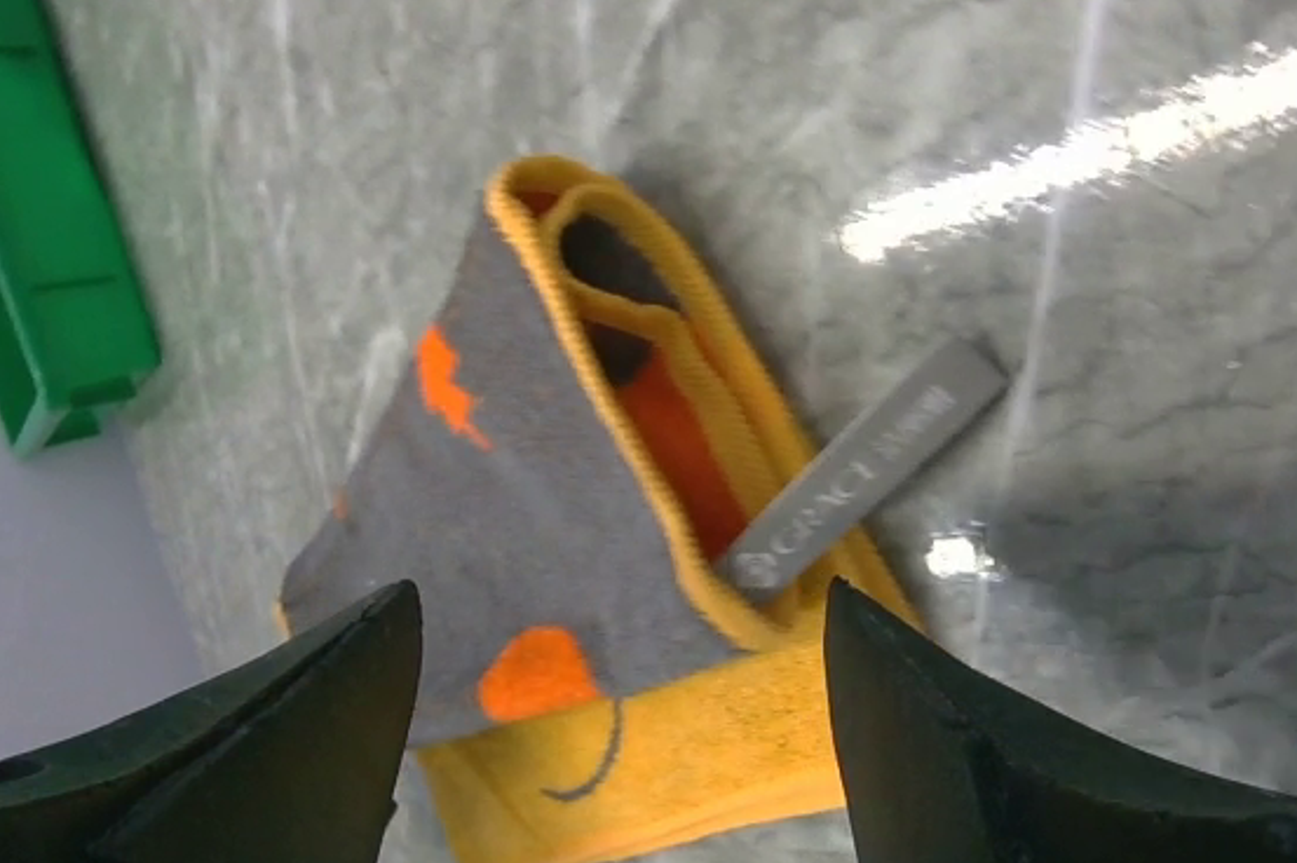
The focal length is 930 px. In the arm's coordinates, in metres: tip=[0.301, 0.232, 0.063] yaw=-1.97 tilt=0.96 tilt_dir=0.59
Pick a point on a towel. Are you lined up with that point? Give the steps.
Towel: pixel (582, 435)
Spot straight below the gripper: (710, 570)
Gap right in the picture ≈ -0.039 m
Gap up in the picture ≈ 0.014 m
Picture right, in the arm's axes = (cos(yaw), sin(yaw)) = (cos(-1.97), sin(-1.97)) = (-0.389, -0.921)
Picture up, in the arm's axes = (-sin(yaw), cos(yaw)) = (0.921, -0.389)
Move = gap right × picture right + gap up × picture up = -0.039 × (-0.389, -0.921) + 0.014 × (0.921, -0.389) = (0.028, 0.030) m
Target = tip + move = (0.301, 0.232) + (0.028, 0.030) = (0.329, 0.262) m
Length of the move = √(0.028² + 0.030²) = 0.041 m
Lined up (within 0.02 m)? 0.041 ≥ 0.02, so no
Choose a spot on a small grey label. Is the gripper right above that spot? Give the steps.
Small grey label: pixel (880, 451)
Spot straight below the gripper: (710, 570)
Gap right in the picture ≈ 0.019 m
Gap up in the picture ≈ 0.024 m
Picture right, in the arm's axes = (cos(yaw), sin(yaw)) = (cos(-1.97), sin(-1.97)) = (-0.389, -0.921)
Picture up, in the arm's axes = (-sin(yaw), cos(yaw)) = (0.921, -0.389)
Move = gap right × picture right + gap up × picture up = 0.019 × (-0.389, -0.921) + 0.024 × (0.921, -0.389) = (0.015, -0.027) m
Target = tip + move = (0.301, 0.232) + (0.015, -0.027) = (0.316, 0.205) m
Length of the move = √(0.015² + (-0.027)²) = 0.031 m
Lined up (within 0.02 m)? 0.031 ≥ 0.02, so no
